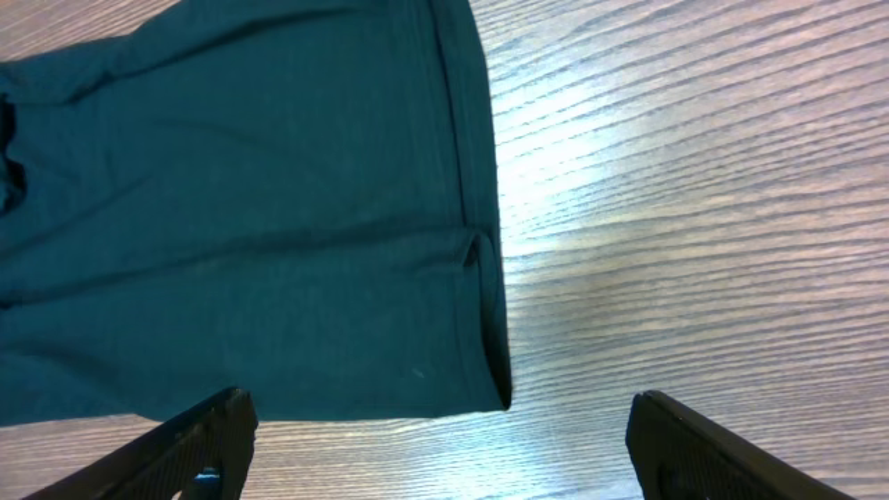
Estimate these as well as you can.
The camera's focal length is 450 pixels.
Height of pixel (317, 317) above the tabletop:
0.0 inches.
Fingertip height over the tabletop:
7.8 inches.
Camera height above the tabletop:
11.3 inches.
